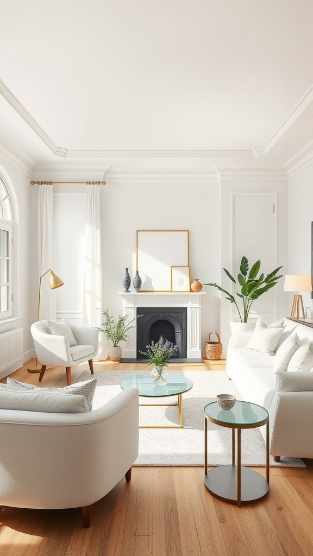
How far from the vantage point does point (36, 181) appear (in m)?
5.98

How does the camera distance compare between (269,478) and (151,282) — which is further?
(151,282)

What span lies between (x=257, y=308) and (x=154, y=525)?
14.3 feet

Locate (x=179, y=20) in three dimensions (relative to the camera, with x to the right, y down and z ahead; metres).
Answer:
(0.17, -1.85, 2.65)

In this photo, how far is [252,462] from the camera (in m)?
2.72

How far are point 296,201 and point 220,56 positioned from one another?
304cm

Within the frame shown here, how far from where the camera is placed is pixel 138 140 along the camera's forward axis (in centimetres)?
501

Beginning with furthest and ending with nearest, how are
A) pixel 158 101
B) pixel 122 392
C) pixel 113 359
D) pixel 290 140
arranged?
pixel 113 359 → pixel 290 140 → pixel 158 101 → pixel 122 392

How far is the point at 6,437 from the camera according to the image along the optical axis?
1869 millimetres

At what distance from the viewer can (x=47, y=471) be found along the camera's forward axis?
1871mm

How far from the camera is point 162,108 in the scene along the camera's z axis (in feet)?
13.3

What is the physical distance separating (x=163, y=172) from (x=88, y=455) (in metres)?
4.95

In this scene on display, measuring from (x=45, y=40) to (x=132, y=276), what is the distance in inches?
147

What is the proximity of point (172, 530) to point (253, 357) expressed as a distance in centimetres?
241

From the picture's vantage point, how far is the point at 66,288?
607 centimetres

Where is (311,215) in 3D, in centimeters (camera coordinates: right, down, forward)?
(212, -86, 503)

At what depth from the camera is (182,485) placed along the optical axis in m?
2.45

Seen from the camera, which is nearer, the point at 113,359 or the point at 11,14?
the point at 11,14

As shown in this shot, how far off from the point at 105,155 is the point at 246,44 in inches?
117

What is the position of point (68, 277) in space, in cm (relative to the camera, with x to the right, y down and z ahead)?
(-145, -1, 606)

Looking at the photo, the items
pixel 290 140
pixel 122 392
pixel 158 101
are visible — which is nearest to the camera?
pixel 122 392

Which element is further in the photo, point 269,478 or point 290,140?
point 290,140

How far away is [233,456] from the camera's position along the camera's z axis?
260cm
